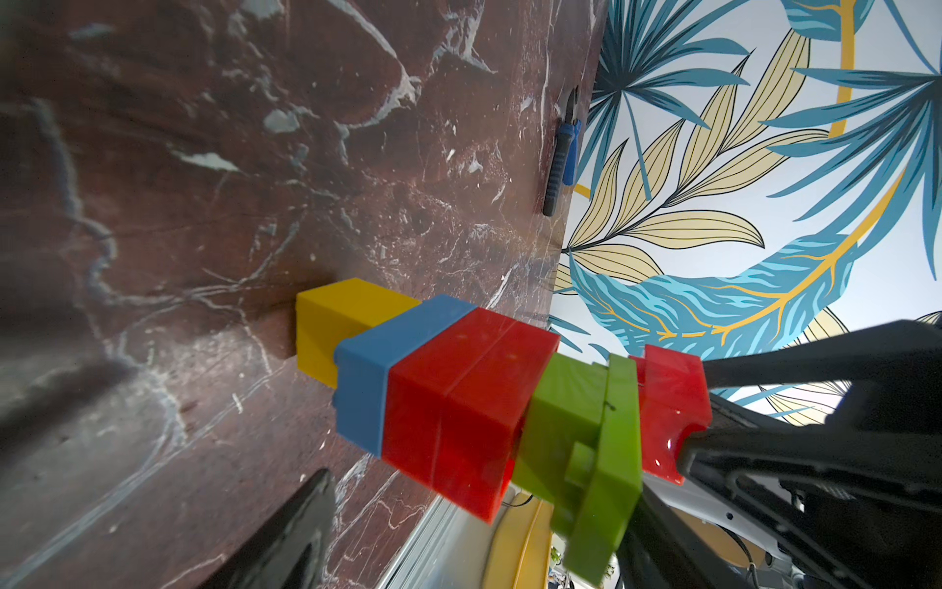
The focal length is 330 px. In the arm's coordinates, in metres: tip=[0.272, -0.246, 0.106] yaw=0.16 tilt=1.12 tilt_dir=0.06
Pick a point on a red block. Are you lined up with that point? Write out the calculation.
Red block: pixel (485, 406)
Where the gripper would land if it went straight down: (463, 476)
Offset right in the image ≈ 0.007 m
Offset up in the image ≈ 0.023 m
Image right, in the arm's axes = (cos(yaw), sin(yaw)) = (cos(0.16), sin(0.16)) = (0.987, 0.159)
Image up, in the arm's axes = (-sin(yaw), cos(yaw)) = (-0.159, 0.987)
Move = offset right × image right + offset up × image up = 0.007 × (0.987, 0.159) + 0.023 × (-0.159, 0.987) = (0.003, 0.024) m
Target = tip + move = (0.272, -0.246) + (0.003, 0.024) = (0.275, -0.222) m
Length of the move = √(0.003² + 0.024²) = 0.024 m
Lined up (within 0.02 m)? 0.024 ≥ 0.02, so no
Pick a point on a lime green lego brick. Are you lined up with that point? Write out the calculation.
Lime green lego brick: pixel (613, 492)
Where the gripper would land if it went straight down: (463, 476)
Offset right in the image ≈ 0.000 m
Offset up in the image ≈ 0.021 m (measured parallel to the ground, though from here the point appears below the landing spot)
Image right, in the arm's axes = (cos(yaw), sin(yaw)) = (cos(0.16), sin(0.16)) = (0.987, 0.159)
Image up, in the arm's axes = (-sin(yaw), cos(yaw)) = (-0.159, 0.987)
Move = offset right × image right + offset up × image up = 0.000 × (0.987, 0.159) + 0.021 × (-0.159, 0.987) = (-0.003, 0.021) m
Target = tip + move = (0.272, -0.246) + (-0.003, 0.021) = (0.269, -0.225) m
Length of the move = √((-0.003)² + 0.021²) = 0.021 m
Lined up (within 0.02 m)? 0.021 ≥ 0.02, so no
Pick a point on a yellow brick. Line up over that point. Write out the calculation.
Yellow brick: pixel (341, 309)
Where the gripper would land if it went straight down: (463, 476)
Offset right in the image ≈ 0.023 m (measured parallel to the ground, though from here the point appears left of the landing spot)
Offset up in the image ≈ 0.023 m
Image right, in the arm's axes = (cos(yaw), sin(yaw)) = (cos(0.16), sin(0.16)) = (0.987, 0.159)
Image up, in the arm's axes = (-sin(yaw), cos(yaw)) = (-0.159, 0.987)
Move = offset right × image right + offset up × image up = 0.023 × (0.987, 0.159) + 0.023 × (-0.159, 0.987) = (0.019, 0.026) m
Target = tip + move = (0.272, -0.246) + (0.019, 0.026) = (0.291, -0.220) m
Length of the move = √(0.019² + 0.026²) = 0.032 m
Lined up already (within 0.02 m)? 0.032 ≥ 0.02, so no
